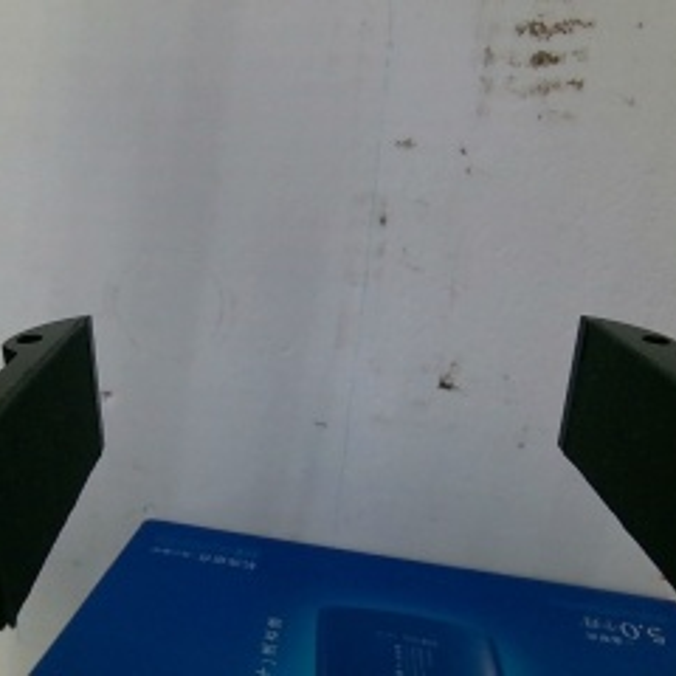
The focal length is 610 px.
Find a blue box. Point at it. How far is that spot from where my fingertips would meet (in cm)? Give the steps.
Where the fingertips would meet: at (331, 378), depth ≈ 11.4 cm
Blue box: at (387, 621), depth ≈ 23.7 cm
Ahead = object depth - fingertip depth = 23.7 - 11.4 = 12.3 cm
Right of the fingertips ≈ 3.2 cm
Down from the fingertips ≈ 10.3 cm
Straight-line distance = √(ahead² + right² + down²) = √(12.3² + 3.2² + 10.3²) = 16.4 cm
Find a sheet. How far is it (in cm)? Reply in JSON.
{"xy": [274, 212], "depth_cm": 26.1}
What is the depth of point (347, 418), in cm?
27.5
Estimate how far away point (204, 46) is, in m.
0.251
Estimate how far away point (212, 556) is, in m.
0.271
